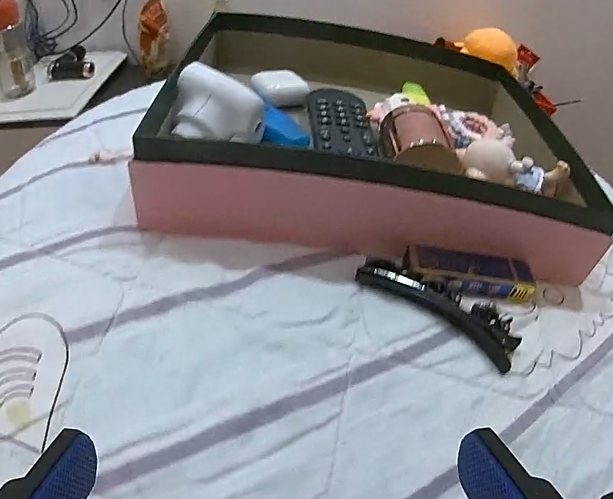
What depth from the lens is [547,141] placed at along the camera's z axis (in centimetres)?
30.5

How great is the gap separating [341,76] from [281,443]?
33.8 centimetres

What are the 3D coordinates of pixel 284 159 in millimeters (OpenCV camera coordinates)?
(-10, -42, 203)

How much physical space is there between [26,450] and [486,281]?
0.236 meters

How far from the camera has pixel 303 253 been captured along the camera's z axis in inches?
9.11

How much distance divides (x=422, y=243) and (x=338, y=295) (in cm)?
5.8

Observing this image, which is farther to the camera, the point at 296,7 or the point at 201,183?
the point at 296,7

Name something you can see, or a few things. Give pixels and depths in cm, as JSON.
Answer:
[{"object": "bed", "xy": [254, 478], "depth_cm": 14.5}]

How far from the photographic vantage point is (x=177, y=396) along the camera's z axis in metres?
0.163

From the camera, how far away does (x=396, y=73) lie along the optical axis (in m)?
0.391

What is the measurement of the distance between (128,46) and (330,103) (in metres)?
1.050

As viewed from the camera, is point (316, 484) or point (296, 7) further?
point (296, 7)

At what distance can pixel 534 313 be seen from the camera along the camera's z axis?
230 mm

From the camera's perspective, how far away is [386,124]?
280mm

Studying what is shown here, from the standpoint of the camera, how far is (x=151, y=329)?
18.4 cm

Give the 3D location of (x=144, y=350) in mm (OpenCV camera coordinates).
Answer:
(-69, 42, 175)

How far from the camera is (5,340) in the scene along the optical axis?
6.45 inches

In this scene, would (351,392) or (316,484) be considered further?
(351,392)
